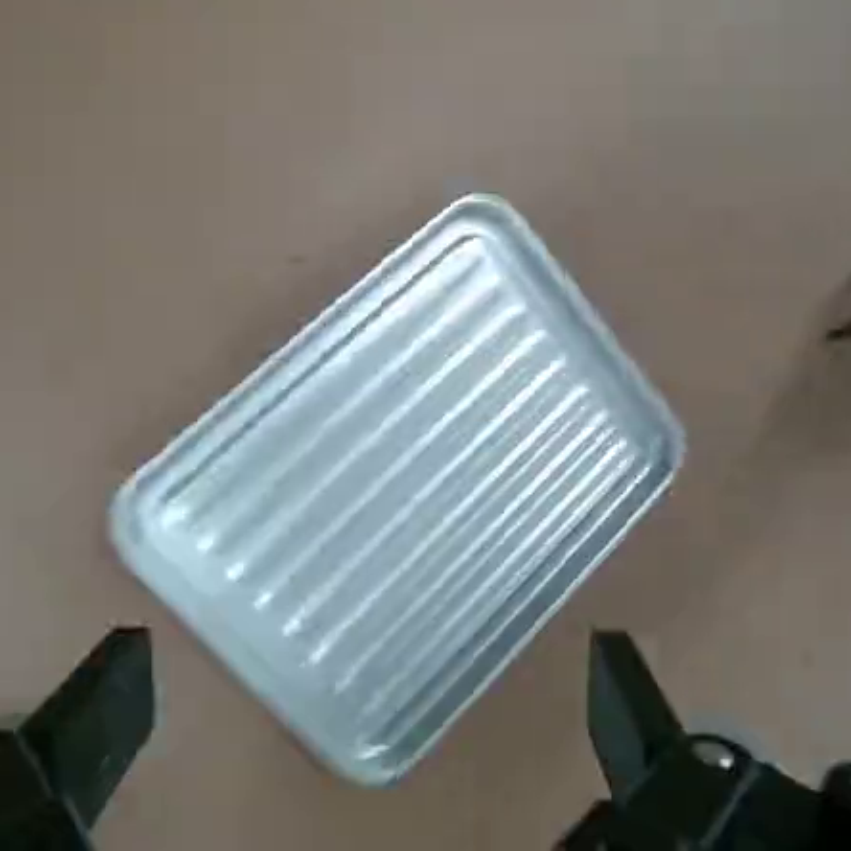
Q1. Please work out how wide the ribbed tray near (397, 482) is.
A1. 26.2 centimeters

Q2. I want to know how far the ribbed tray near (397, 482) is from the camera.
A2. 38.5 centimeters

